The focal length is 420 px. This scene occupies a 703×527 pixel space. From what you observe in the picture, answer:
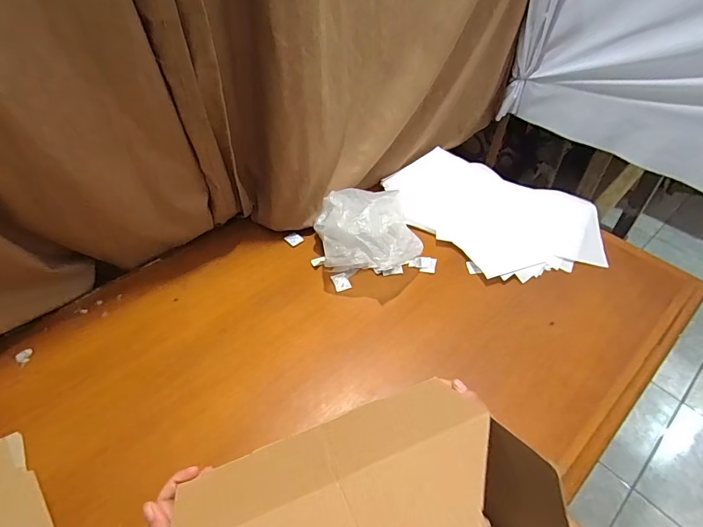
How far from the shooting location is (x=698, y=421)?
1349 millimetres

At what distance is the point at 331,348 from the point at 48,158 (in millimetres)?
494

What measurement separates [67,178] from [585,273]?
2.940ft

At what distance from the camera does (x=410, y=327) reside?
0.734 m

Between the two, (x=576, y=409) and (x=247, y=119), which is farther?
(x=247, y=119)

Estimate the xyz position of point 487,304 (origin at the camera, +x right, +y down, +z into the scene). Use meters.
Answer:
(0.246, 0.074, 0.759)

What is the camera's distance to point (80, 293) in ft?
2.515

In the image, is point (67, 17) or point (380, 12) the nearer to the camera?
point (67, 17)

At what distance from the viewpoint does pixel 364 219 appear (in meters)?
0.737

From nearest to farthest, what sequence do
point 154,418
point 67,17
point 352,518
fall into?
point 352,518
point 67,17
point 154,418

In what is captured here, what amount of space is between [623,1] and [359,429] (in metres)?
1.121

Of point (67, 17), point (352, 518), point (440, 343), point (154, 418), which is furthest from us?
point (440, 343)

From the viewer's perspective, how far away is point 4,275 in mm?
650

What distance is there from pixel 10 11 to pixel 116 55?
0.114 metres

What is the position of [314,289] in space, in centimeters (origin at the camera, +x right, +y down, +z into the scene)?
(-6.9, 4.9, 79.0)

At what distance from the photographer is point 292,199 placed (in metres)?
0.813

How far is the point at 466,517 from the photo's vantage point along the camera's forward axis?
28.1 centimetres

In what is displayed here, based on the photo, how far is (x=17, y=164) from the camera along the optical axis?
0.558m

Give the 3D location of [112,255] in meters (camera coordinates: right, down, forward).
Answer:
(-0.440, -0.014, 0.772)

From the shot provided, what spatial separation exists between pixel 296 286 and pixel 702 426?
1416mm

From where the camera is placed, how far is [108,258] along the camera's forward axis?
0.777m

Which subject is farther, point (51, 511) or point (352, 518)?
point (51, 511)

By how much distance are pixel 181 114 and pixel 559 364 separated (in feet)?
2.356
